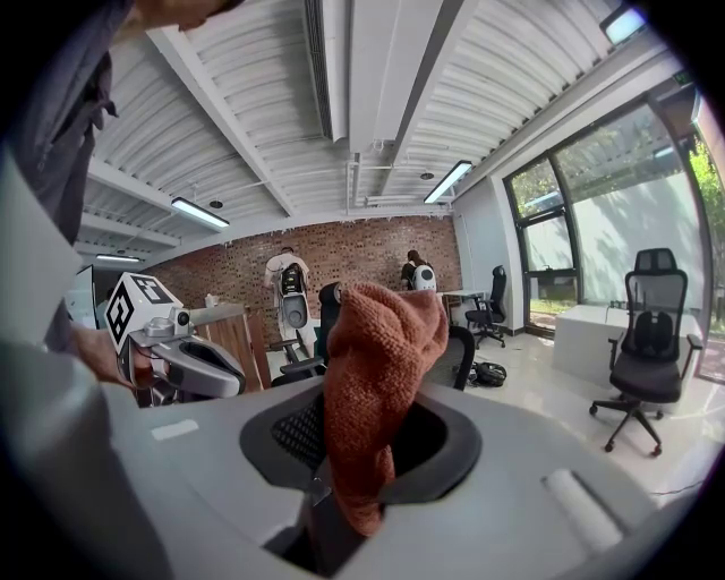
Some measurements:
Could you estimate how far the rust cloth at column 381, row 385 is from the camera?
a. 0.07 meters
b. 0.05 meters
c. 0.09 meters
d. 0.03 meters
a. 0.07 meters
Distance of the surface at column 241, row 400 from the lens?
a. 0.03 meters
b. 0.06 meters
b. 0.06 meters
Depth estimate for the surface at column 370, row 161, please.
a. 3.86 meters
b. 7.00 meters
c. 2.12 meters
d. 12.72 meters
c. 2.12 meters
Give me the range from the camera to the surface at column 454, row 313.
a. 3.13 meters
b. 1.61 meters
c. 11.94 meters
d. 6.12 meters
a. 3.13 meters
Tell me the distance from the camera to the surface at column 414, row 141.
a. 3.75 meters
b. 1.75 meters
b. 1.75 meters
